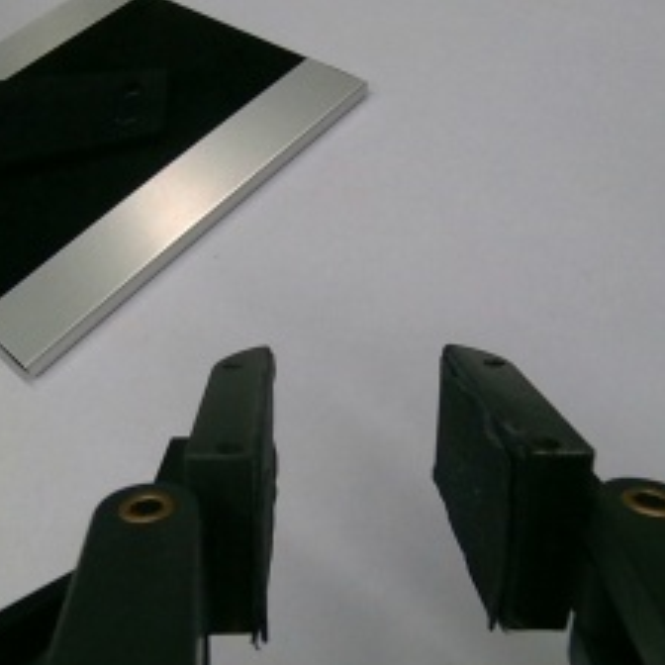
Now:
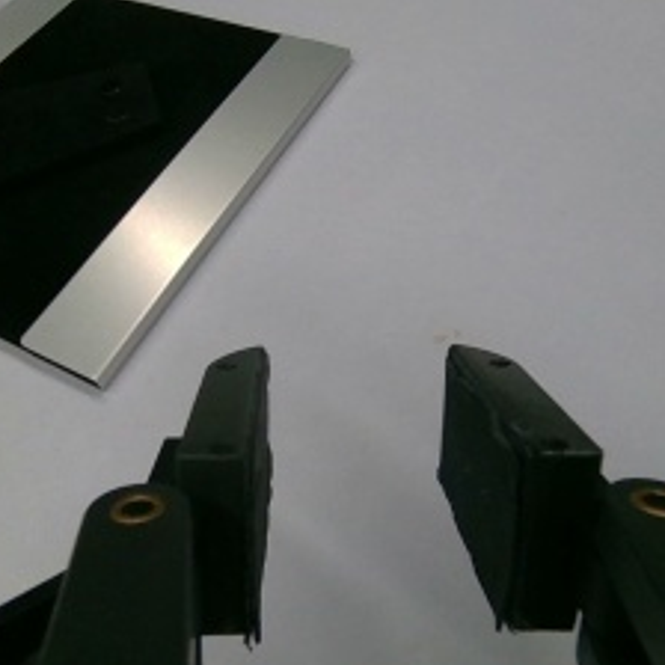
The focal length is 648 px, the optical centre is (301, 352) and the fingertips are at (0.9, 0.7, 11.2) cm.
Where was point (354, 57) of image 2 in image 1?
[371, 89]
